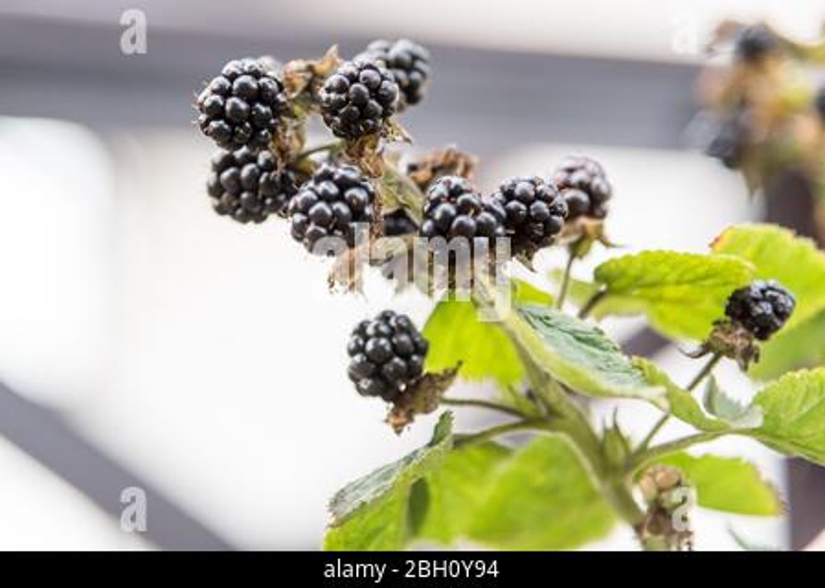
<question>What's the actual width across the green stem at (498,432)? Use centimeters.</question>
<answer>Close to 0.2 cm.</answer>
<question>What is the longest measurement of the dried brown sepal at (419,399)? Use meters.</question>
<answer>It's about 0.019 m long.</answer>
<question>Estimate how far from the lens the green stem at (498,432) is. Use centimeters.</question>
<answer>Roughly 41.7 cm from the viewpoint.</answer>
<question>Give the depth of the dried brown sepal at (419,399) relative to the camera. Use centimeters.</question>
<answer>40.6 cm.</answer>
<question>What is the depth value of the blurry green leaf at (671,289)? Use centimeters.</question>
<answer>Its depth is about 42.8 cm.</answer>
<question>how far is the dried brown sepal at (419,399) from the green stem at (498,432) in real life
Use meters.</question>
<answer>Approximately 0.022 m.</answer>
